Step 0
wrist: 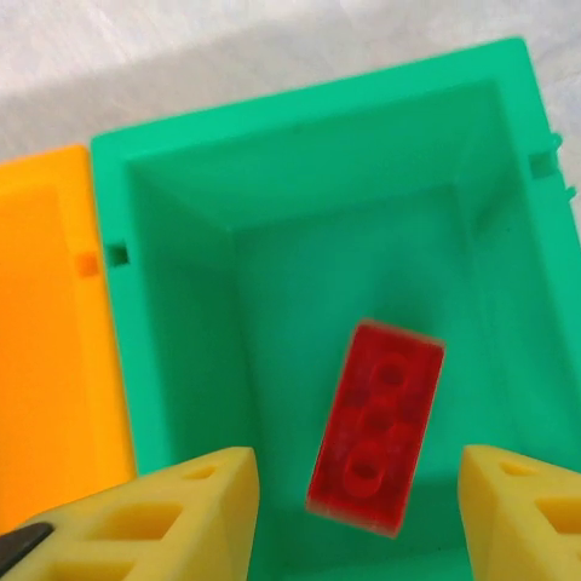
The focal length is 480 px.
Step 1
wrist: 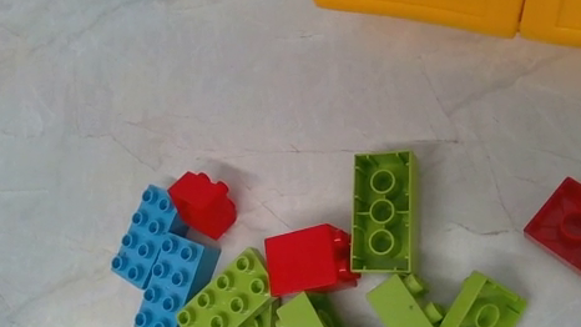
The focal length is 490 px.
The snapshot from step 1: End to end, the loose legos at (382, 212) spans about 0.064 meters.
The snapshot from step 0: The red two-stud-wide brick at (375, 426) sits 0.141 meters from the camera.
